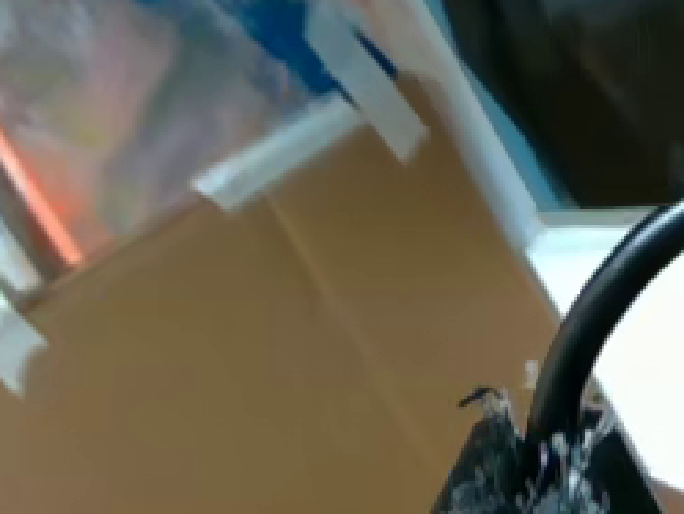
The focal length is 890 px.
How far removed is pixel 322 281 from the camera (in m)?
1.011

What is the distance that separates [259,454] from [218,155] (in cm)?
31.8

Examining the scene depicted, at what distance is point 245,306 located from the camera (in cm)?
99.1

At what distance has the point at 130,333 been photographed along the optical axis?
0.962m

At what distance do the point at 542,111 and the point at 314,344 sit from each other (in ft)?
1.265

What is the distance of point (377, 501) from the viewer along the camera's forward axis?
103.7 cm

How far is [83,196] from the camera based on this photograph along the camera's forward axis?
949mm

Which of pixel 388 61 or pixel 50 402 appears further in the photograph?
pixel 388 61

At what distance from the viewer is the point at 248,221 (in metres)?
0.990

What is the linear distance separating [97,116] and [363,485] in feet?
1.584

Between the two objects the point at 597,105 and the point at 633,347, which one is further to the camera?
the point at 597,105

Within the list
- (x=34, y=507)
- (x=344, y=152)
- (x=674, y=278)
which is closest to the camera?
(x=674, y=278)

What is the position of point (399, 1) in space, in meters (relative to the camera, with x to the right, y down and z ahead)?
(0.068, -0.299, 1.032)

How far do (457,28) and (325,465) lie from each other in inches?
20.33

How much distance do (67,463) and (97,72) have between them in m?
0.382

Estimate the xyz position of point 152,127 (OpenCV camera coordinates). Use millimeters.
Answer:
(-188, -135, 965)

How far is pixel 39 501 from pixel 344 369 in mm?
313

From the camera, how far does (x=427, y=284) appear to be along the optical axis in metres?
1.044

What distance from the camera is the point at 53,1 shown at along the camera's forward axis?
0.936 metres

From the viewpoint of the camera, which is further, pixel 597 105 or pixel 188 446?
pixel 597 105

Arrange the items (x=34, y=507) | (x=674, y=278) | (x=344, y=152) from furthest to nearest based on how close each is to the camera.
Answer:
(x=344, y=152), (x=34, y=507), (x=674, y=278)

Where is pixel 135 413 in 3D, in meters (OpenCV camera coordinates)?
(-0.196, 0.152, 0.965)

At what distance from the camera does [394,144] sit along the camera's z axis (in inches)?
40.62
